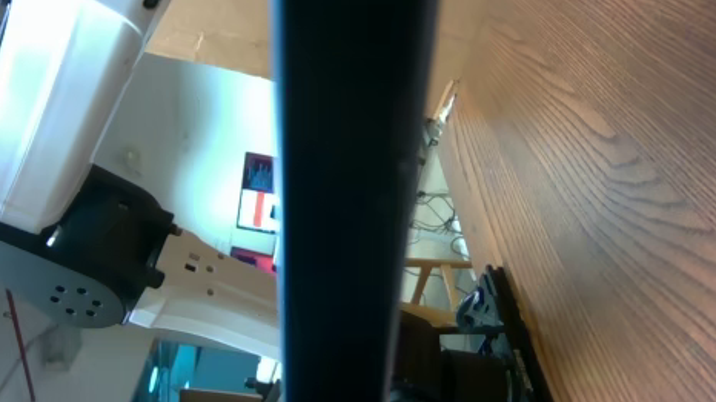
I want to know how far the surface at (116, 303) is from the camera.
approximately 31.2 cm
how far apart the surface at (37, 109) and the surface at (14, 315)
approximately 486.2 cm
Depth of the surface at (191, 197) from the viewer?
approximately 444.1 cm
